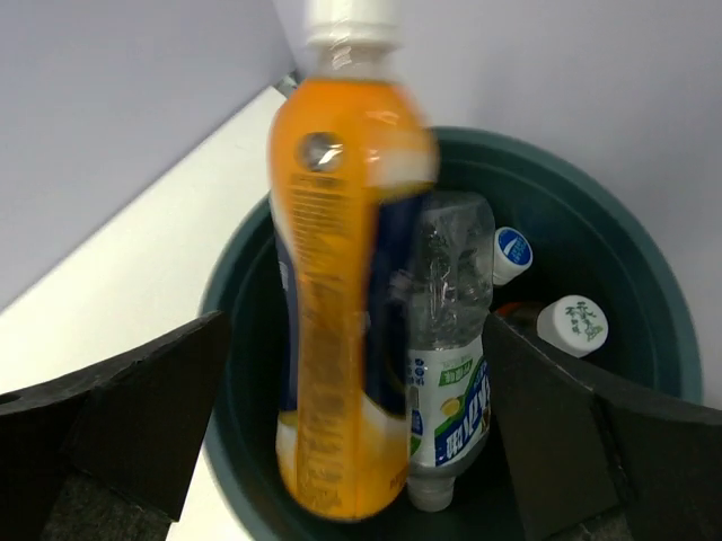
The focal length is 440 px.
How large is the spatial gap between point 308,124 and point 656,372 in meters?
0.189

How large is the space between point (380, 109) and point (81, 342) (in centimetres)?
47.0

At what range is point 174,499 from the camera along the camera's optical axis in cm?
11.2

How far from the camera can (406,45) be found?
1.153ft

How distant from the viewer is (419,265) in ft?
0.663

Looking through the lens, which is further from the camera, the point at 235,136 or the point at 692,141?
the point at 235,136

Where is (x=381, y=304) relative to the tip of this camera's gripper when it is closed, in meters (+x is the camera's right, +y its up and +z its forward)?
(0.010, 0.005, 0.015)

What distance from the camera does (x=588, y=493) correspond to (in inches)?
3.01

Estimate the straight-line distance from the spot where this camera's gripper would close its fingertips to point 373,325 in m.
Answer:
0.017

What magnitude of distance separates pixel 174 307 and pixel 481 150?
37.7 centimetres

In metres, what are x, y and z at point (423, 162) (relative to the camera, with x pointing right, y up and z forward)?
(0.019, 0.038, 0.160)

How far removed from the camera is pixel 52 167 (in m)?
0.413

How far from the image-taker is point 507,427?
0.123 metres

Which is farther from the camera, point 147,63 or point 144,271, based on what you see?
point 144,271

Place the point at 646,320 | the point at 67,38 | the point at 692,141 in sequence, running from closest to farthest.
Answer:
the point at 646,320 < the point at 692,141 < the point at 67,38

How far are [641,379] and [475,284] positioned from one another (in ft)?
0.301

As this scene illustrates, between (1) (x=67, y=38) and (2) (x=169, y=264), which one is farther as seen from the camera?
(2) (x=169, y=264)

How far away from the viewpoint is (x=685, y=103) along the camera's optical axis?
0.721ft

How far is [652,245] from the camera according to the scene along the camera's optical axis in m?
0.204

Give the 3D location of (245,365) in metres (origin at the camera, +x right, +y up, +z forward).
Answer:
(-0.063, -0.050, 0.223)

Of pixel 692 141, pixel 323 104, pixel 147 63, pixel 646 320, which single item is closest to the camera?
pixel 323 104

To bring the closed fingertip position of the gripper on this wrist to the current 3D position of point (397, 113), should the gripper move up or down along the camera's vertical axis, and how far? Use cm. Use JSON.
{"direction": "up", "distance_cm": 7.2}

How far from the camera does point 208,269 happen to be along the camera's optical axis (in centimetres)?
48.4

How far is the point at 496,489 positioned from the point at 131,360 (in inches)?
9.49

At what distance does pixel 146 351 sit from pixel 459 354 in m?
0.144

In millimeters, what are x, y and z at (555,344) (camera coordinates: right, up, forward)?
(93, -39, 222)

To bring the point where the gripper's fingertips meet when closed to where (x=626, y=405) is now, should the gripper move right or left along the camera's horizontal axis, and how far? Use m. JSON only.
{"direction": "right", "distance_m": 0.048}
